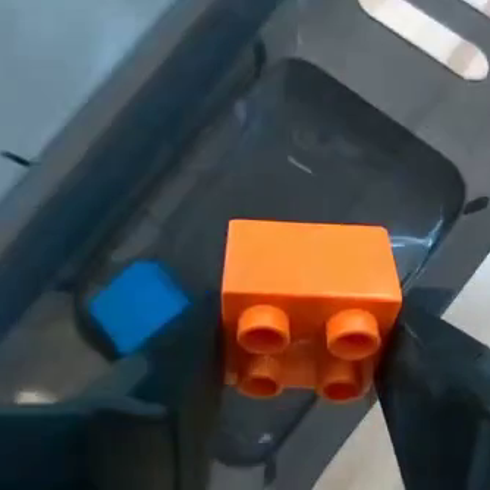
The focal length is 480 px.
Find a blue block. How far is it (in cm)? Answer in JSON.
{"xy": [143, 300], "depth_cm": 18.9}
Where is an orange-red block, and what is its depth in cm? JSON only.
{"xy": [313, 294], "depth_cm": 8.1}
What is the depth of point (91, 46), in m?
1.184
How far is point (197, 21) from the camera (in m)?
0.179
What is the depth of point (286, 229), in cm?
9.3
